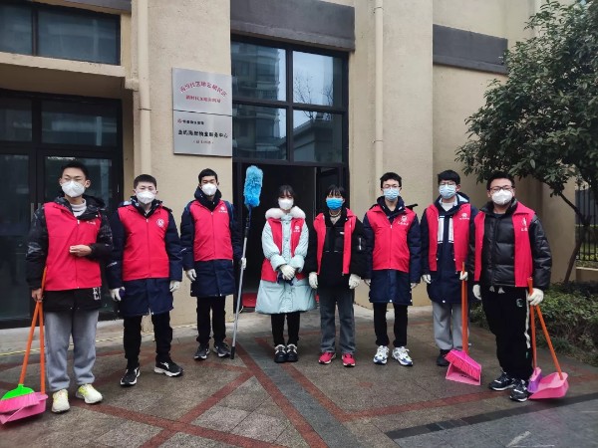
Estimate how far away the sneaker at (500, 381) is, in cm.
344.0
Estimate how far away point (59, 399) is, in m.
3.038
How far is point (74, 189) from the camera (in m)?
3.080
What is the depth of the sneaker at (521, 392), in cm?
321.5
